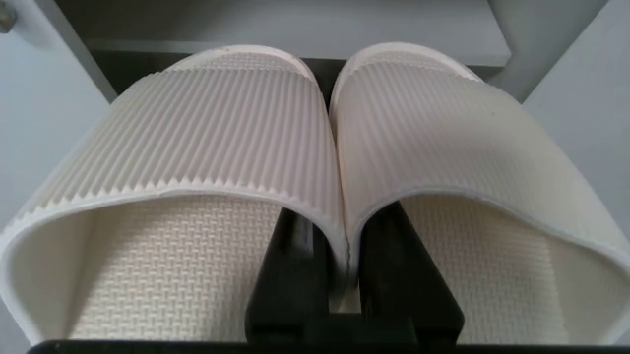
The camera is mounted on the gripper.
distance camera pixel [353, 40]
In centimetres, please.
32.2 centimetres.
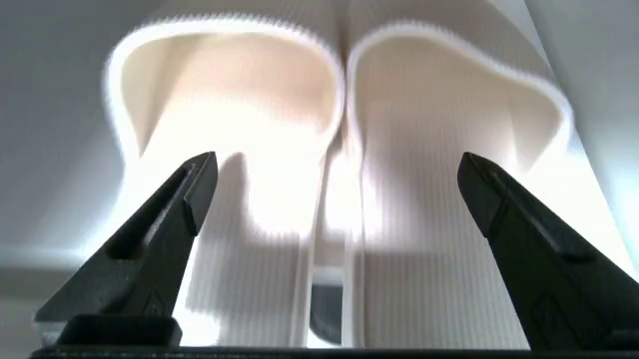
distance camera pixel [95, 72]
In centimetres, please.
19.6 centimetres.
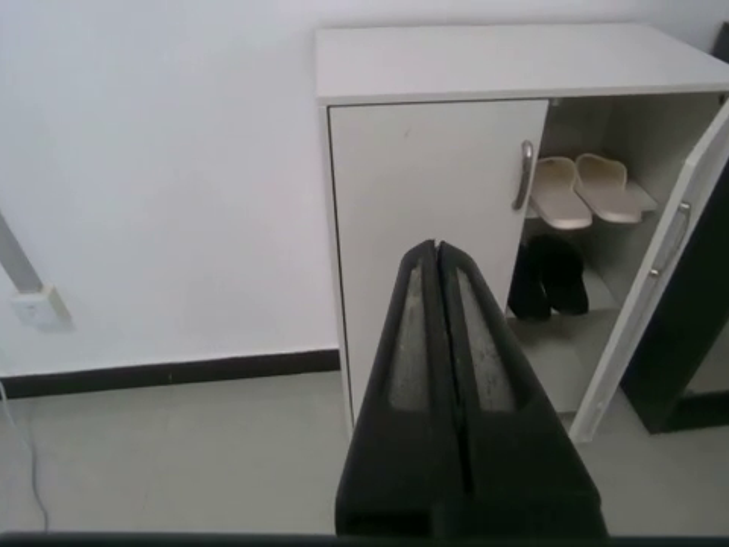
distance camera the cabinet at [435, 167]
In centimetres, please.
59.9 centimetres.
